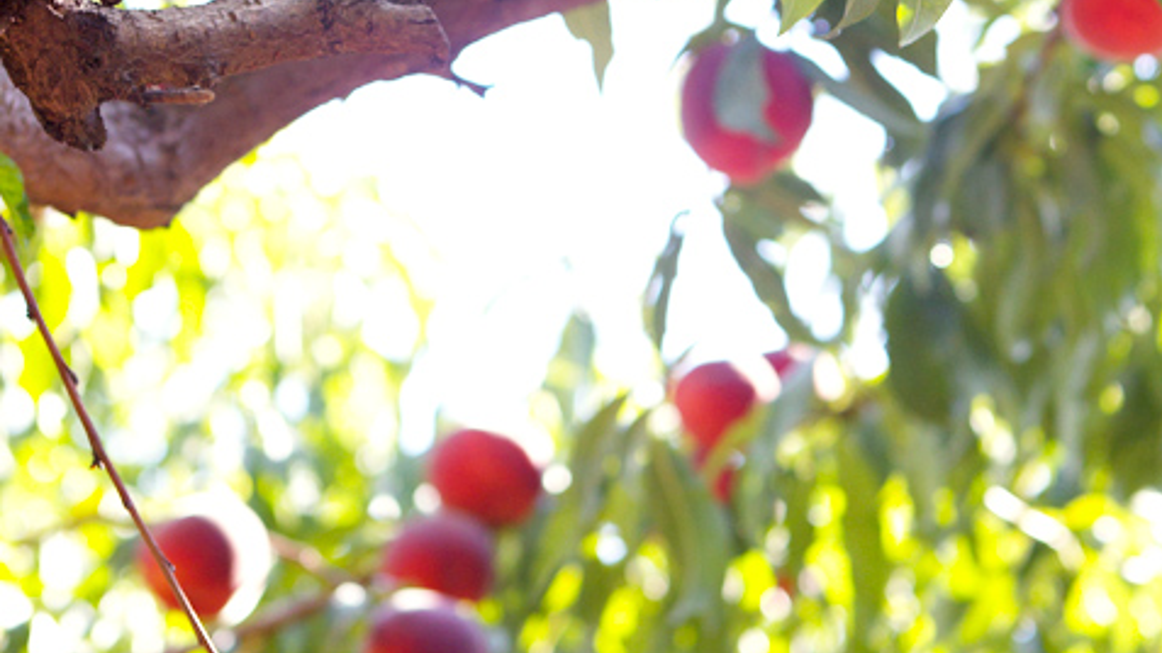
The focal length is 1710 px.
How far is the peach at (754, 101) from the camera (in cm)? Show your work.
Endpoints: (744, 35), (744, 185)
Real span ≈ 19.4 cm
Span in the image = 185 - 35 = 150 px
Depth = focal length × real span / span in the image = 1710 × 19.4 / 150 = 221.2 cm
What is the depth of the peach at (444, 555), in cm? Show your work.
Endpoints: (382, 555), (495, 555)
Real span ≈ 20.5 cm
Span in the image = 495 - 382 = 113 px
Depth = focal length × real span / span in the image = 1710 × 20.5 / 113 = 310.2 cm
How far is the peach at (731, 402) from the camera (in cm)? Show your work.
Endpoints: (685, 436), (767, 361)
Real span ≈ 19.1 cm
Span in the image = √((767 - 685)² + (436 - 361)²) = 111 px
Depth = focal length × real span / span in the image = 1710 × 19.1 / 111 = 294.2 cm
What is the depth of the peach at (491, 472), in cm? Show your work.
Endpoints: (426, 477), (541, 477)
Real span ≈ 21.9 cm
Span in the image = 541 - 426 = 115 px
Depth = focal length × real span / span in the image = 1710 × 21.9 / 115 = 325.6 cm
